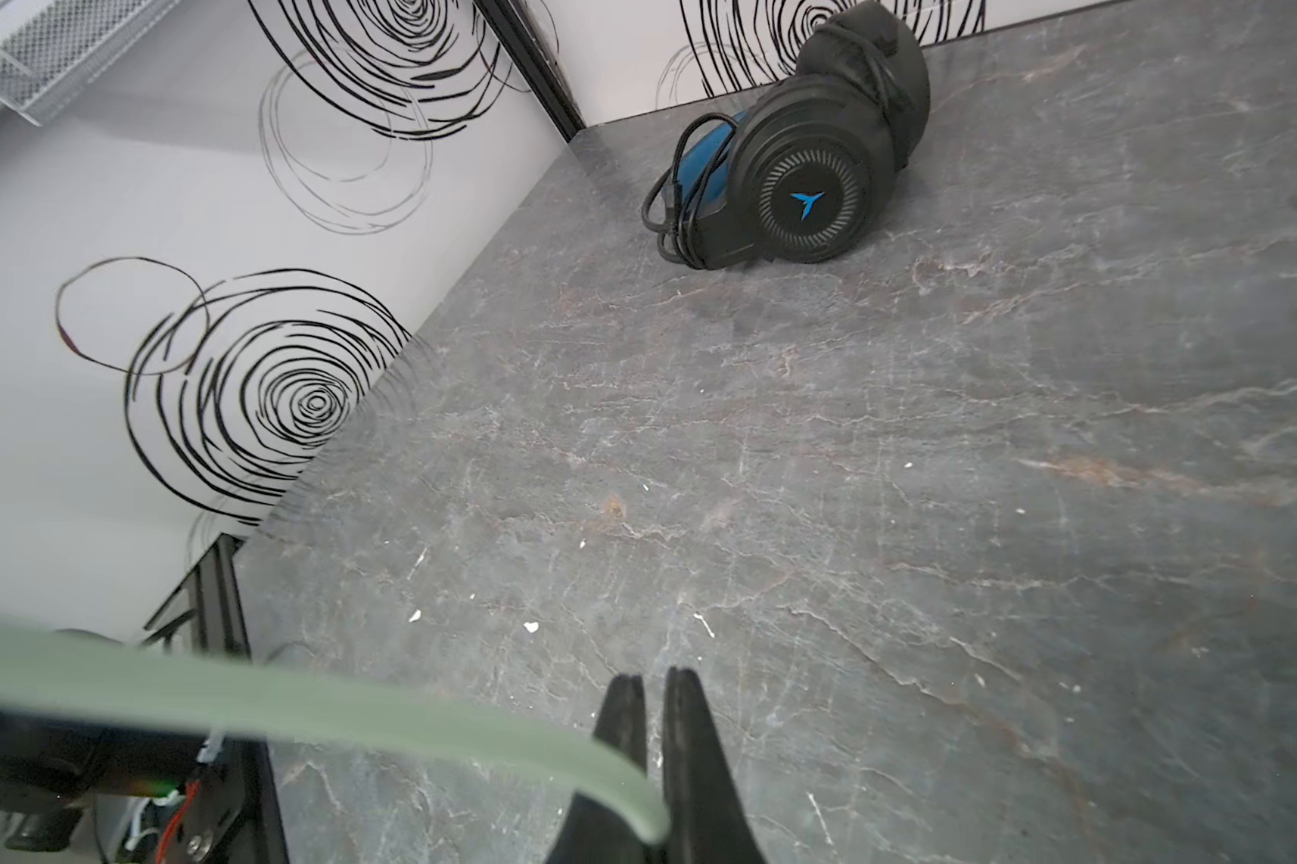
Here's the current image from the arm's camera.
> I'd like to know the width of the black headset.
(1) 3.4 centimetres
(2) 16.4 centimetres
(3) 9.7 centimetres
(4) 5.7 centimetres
(3) 9.7 centimetres
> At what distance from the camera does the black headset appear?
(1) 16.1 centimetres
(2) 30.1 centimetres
(2) 30.1 centimetres
